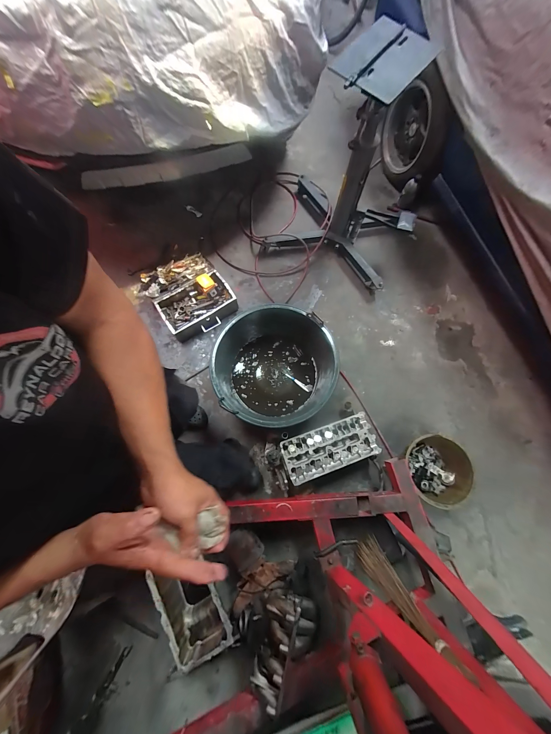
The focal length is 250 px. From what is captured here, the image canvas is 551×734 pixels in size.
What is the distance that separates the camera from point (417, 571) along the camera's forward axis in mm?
1089

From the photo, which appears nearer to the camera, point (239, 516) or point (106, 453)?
point (106, 453)

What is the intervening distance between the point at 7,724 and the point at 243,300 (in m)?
1.869

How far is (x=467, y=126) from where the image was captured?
1.181 m

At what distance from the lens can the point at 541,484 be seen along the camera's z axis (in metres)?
1.205

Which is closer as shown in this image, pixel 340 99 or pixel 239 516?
pixel 239 516

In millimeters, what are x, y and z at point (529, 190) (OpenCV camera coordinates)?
(1009, -701, 976)

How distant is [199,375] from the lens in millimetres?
1383

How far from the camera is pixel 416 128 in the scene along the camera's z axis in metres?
1.425

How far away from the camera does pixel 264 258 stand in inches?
64.18

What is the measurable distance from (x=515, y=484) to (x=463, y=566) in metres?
0.490

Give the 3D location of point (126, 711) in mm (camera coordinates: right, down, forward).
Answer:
(-639, 1479, 1055)

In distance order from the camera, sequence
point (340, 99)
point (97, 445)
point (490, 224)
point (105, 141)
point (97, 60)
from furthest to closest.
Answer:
point (340, 99) > point (490, 224) > point (105, 141) > point (97, 60) > point (97, 445)

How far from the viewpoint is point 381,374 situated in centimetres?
139.4

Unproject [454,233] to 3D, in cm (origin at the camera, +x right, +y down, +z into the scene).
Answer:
(112.1, -83.7, 154.4)

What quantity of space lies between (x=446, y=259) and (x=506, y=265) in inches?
12.37

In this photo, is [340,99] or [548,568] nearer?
[548,568]

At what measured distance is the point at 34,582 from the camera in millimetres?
259

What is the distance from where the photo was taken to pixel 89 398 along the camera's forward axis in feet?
0.993

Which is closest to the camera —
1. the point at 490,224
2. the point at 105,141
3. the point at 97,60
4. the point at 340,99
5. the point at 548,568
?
the point at 97,60

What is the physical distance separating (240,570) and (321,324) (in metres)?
1.127

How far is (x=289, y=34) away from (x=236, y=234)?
88.7 cm

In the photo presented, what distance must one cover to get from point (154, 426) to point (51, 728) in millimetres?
1508
